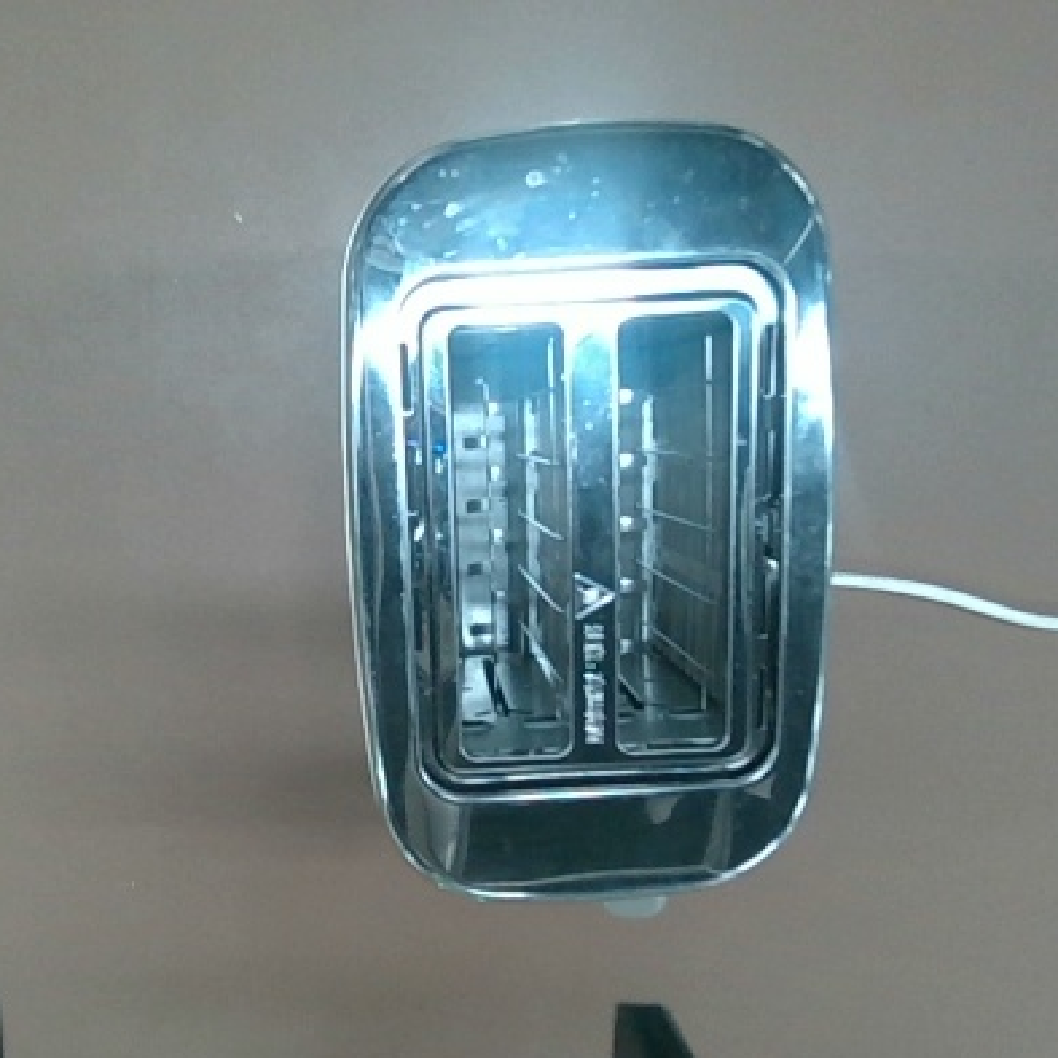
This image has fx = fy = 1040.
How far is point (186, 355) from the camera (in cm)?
50.0
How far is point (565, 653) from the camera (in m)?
0.35
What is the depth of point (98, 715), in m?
0.54
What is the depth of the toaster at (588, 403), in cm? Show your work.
Actual size ≈ 24.7 cm
Opposite edges: (588, 124), (588, 895)
Apparent size = 895 − 124 = 771 px
Distance = focal length × actual size / apparent size = 1040 × 24.7 / 771 = 33.3 cm
